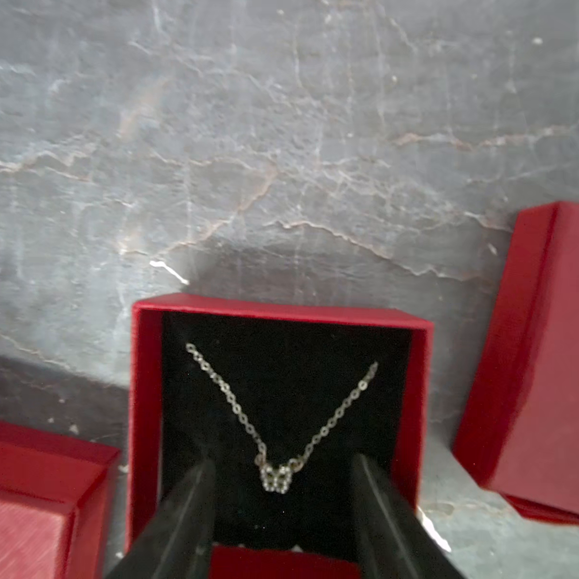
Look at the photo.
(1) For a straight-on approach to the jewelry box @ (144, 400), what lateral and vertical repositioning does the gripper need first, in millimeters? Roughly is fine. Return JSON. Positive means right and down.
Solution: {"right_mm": -43, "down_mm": -15}
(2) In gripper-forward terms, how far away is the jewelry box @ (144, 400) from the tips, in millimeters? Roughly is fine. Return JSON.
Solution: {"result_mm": 11}
